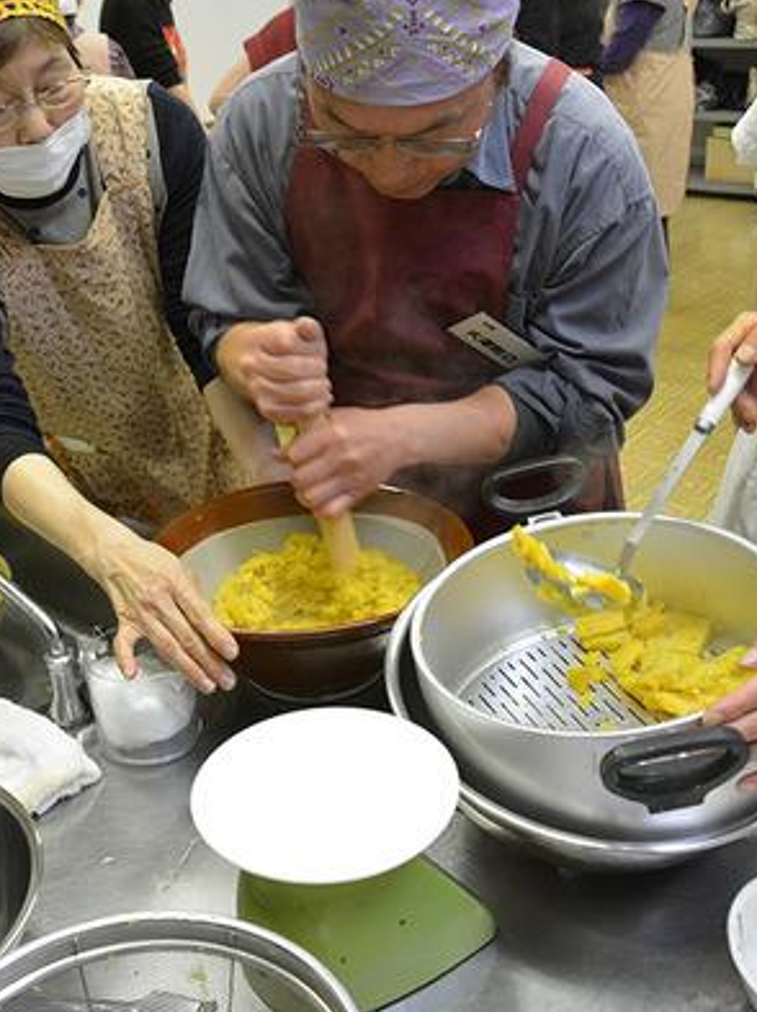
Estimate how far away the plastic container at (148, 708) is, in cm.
126.6
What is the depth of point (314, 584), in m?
1.41
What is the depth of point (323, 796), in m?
0.97
